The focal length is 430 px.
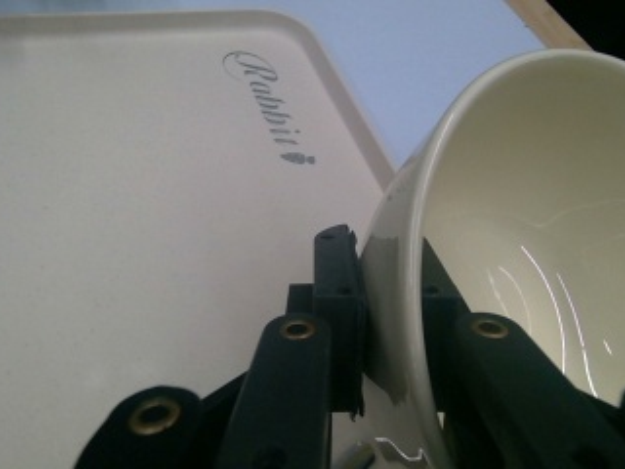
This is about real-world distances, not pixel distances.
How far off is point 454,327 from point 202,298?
146 millimetres

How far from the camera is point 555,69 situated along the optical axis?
112mm

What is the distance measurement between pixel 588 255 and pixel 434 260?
112 mm

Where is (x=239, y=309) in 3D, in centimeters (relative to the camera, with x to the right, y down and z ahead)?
(-3.3, 3.4, 19.6)

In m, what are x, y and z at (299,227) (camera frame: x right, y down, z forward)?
(-0.006, -0.004, 0.225)

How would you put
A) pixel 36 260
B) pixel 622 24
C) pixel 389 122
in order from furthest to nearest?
1. pixel 622 24
2. pixel 389 122
3. pixel 36 260

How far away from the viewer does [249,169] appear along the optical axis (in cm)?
23.8

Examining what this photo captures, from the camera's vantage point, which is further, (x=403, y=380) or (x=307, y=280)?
(x=307, y=280)

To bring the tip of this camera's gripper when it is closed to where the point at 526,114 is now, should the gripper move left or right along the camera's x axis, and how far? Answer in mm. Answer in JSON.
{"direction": "right", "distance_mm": 54}

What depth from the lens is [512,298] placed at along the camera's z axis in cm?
16.5

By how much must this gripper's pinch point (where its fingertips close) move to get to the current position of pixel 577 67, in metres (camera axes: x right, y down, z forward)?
(0.059, -0.052, 0.000)

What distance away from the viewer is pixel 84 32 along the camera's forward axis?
0.862 feet

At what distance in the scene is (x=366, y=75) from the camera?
1.008 ft

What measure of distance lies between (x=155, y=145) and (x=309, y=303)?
182 mm

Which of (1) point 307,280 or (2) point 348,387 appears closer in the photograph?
(2) point 348,387

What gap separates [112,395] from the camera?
0.553 ft

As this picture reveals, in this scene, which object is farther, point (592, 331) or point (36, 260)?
point (36, 260)

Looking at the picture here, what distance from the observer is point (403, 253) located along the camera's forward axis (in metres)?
0.076

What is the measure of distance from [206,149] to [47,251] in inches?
3.66

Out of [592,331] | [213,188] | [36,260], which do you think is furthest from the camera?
[213,188]

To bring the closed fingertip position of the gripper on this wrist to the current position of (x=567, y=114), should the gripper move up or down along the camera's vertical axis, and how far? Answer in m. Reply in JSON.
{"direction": "up", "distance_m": 0.045}

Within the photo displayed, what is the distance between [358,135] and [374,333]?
198mm

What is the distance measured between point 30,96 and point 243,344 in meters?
0.180

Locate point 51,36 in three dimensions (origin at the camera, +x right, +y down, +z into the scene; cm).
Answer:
(-15.5, -11.8, 25.7)

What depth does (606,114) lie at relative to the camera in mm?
132

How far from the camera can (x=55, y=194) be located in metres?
0.208

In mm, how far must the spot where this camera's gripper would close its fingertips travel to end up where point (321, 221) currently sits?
118
